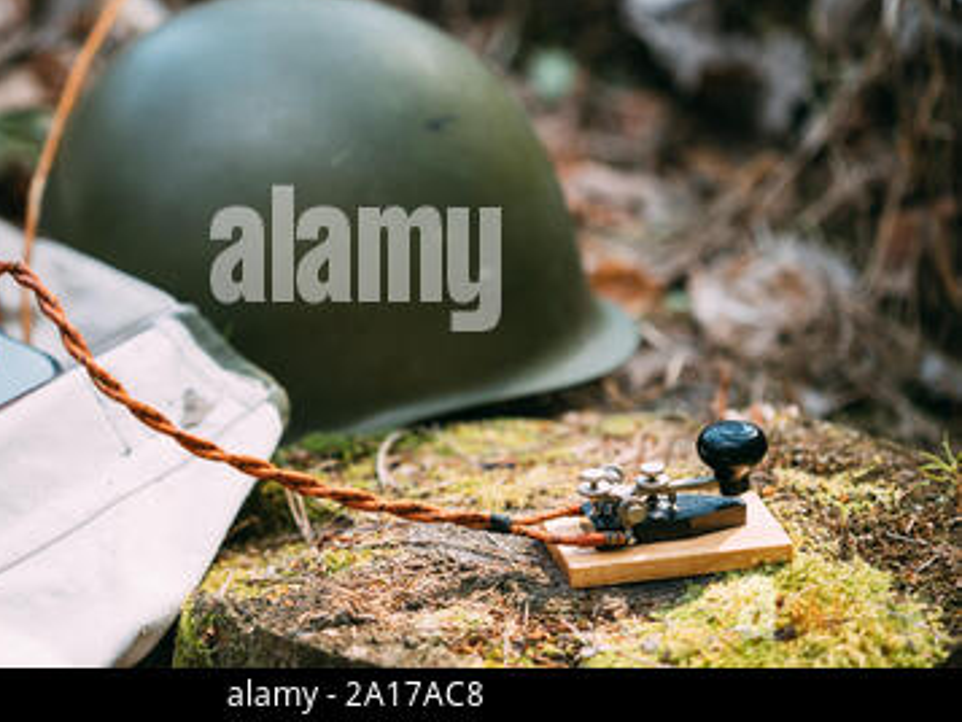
The tree stump: less than 0.4 m from camera?
no
The telegraph key at 677,515: less than 0.3 m from camera?
no
The braided copper wire at 208,445: less than 0.4 m from camera?
no
The point at 251,168: less than 0.4 m from camera?
no
The point at 260,338: less than 0.7 m from camera?
no
The point at 66,583: less than 1 m from camera?
yes
How far apart, point to point, are the telegraph key at 677,515 and the tree stump at 532,604? Answer in a sentence.
The segment joining the telegraph key at 677,515 and the tree stump at 532,604 has a length of 0.075 m.
Could you estimate how far the point at 324,66 is from the camera? Answer in a sentence.
The estimated depth of the point at 324,66 from the camera is 1.017 m.
